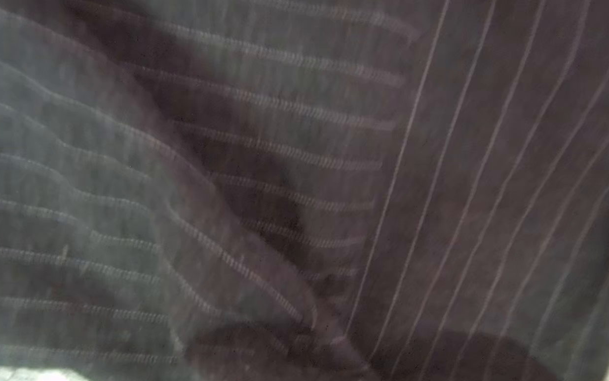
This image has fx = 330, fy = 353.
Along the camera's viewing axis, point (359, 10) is 8.8 centimeters out.
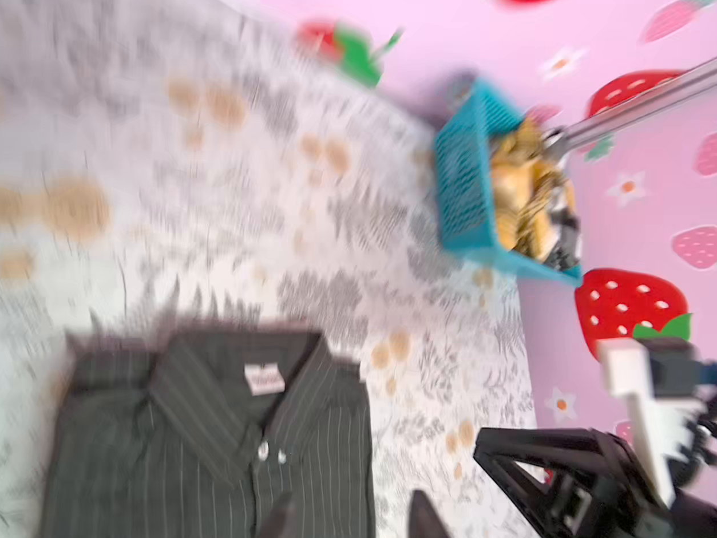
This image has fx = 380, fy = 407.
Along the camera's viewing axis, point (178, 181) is 33.4 centimeters out.
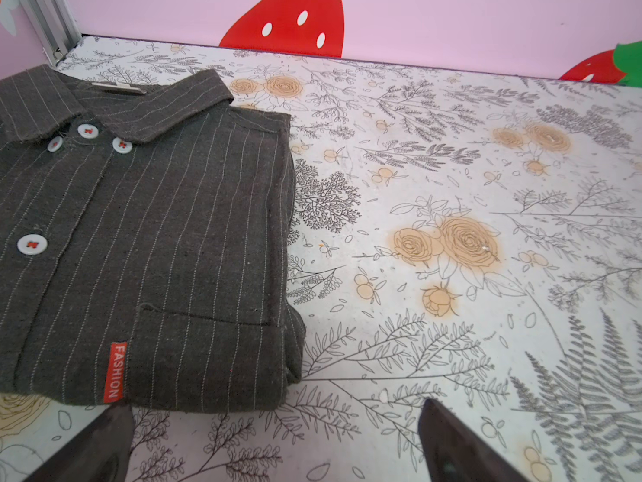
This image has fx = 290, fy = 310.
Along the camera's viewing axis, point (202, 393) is 11.9 centimeters out.
